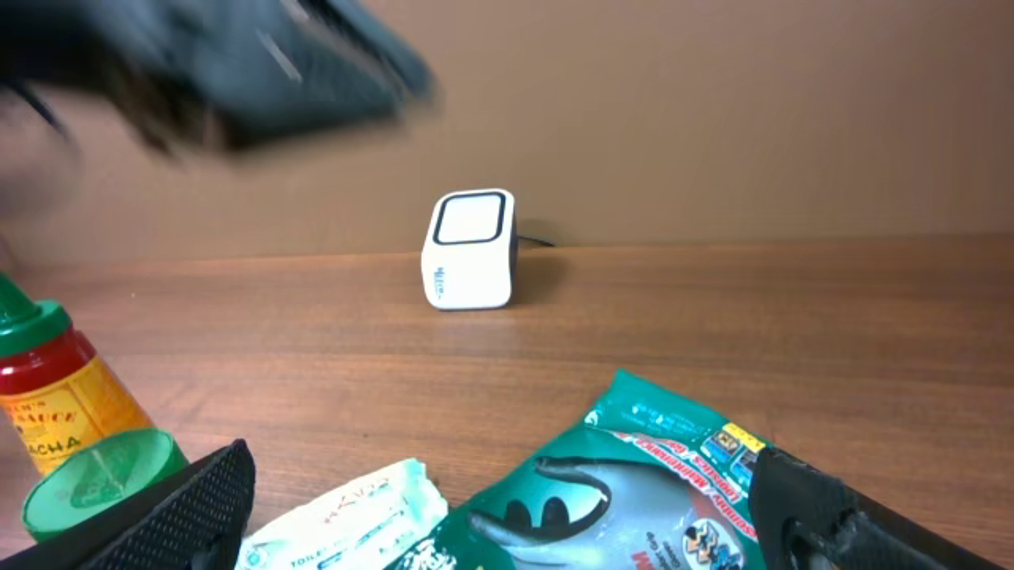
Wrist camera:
Prompt: Making a collage where they overlap and the real depth order is kept, which of the sauce bottle @ <68, 404> or the white barcode scanner goes behind?
Response: the white barcode scanner

Prompt: A gripper sweeps horizontally across the image from the right edge to the left edge. Which does it pass first, the white barcode scanner or the sauce bottle @ <68, 404>?
Response: the white barcode scanner

Prompt: In a photo editor, should I drag the green-lidded jar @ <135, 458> left or right to bring it horizontally closer to the white barcode scanner?
Response: right

Prompt: Is a left pan the correct fix for the green-lidded jar being off-centre?
Response: yes

Prompt: Setting something down next to the sauce bottle @ <68, 404> but not between the sauce bottle @ <68, 404> and the teal wipes packet @ <625, 499>, which side of the sauce bottle @ <68, 404> should it go, left or right?
Response: left

Prompt: If a ripple spread out evenly in all directions from the camera, which object would it pass second, the white barcode scanner or the green-lidded jar?
Response: the white barcode scanner

